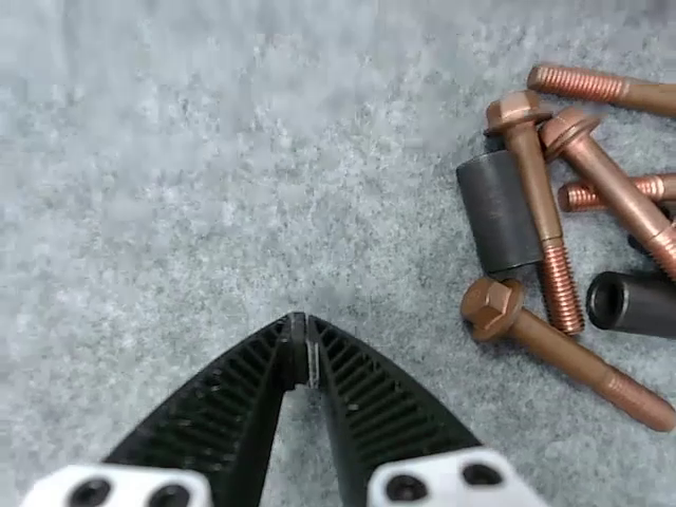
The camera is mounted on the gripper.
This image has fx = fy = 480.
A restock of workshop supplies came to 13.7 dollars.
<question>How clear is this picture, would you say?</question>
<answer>Evenly lit but a bit soft</answer>
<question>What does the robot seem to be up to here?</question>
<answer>It seems to be getting ready to pick up or sort some metal hardware.</answer>
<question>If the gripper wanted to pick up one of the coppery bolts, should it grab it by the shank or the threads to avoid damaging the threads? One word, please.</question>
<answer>Shank</answer>
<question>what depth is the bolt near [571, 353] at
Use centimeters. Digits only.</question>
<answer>13.7</answer>
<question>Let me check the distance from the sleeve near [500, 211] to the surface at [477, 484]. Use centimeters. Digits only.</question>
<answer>8.4</answer>
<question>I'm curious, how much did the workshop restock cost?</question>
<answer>The restock cost 13.7 dollars.</answer>
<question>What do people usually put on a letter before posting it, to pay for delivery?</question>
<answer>A postage stamp</answer>
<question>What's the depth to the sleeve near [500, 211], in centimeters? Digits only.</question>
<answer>13.9</answer>
